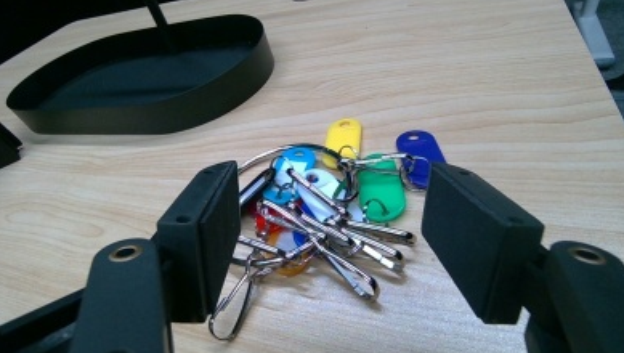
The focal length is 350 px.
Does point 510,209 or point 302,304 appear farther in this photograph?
point 302,304

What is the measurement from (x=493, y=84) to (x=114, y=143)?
288 mm

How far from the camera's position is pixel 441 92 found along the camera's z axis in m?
0.230

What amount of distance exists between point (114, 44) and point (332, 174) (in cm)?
37.8

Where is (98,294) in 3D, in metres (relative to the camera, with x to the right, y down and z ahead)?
(-0.035, 0.019, 0.057)

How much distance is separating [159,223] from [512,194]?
0.155 metres

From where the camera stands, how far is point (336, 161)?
0.191 m

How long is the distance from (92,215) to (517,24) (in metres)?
0.335

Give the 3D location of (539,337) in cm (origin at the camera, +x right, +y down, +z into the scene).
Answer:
(4.3, 3.0, 6.6)

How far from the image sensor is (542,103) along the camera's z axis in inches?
7.88

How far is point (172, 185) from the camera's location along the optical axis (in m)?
0.227

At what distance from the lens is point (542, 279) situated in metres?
0.067

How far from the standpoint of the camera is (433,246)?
3.89 inches

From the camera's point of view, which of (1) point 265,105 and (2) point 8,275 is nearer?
(2) point 8,275

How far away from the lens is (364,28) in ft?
1.077

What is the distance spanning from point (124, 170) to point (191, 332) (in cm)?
15.2

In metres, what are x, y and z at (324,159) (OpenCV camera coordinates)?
(0.007, -0.010, 0.199)

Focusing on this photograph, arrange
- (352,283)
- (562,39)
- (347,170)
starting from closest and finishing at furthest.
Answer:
(352,283) < (347,170) < (562,39)

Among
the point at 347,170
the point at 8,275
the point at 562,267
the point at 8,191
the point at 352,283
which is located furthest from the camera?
the point at 8,191

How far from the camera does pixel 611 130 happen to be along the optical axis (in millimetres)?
176

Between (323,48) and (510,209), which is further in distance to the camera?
(323,48)

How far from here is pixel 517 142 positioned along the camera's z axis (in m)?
0.184

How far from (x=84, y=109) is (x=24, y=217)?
0.095 m
